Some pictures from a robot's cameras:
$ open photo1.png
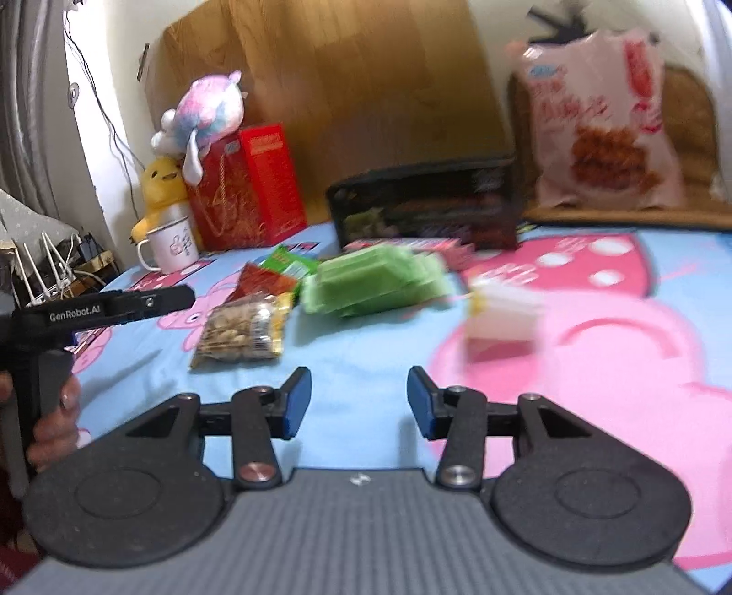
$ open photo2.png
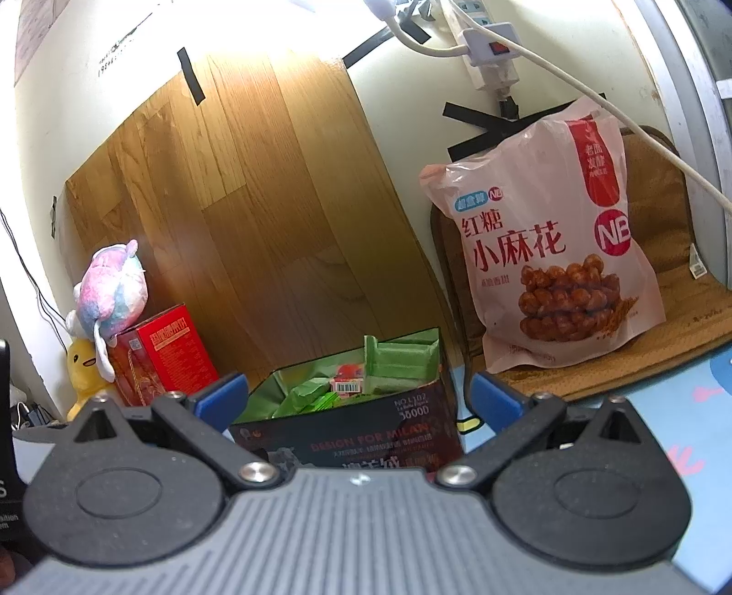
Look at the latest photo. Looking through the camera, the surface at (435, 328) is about 0.336m away.
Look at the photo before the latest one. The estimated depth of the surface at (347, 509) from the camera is 0.047m.
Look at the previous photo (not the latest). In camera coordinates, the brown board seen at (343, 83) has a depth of 0.467m.
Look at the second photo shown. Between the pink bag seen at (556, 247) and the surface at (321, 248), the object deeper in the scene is the surface at (321, 248).
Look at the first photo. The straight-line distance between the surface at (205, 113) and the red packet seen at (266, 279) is 0.365m.
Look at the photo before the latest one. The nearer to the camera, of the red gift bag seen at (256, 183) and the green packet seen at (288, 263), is the green packet.
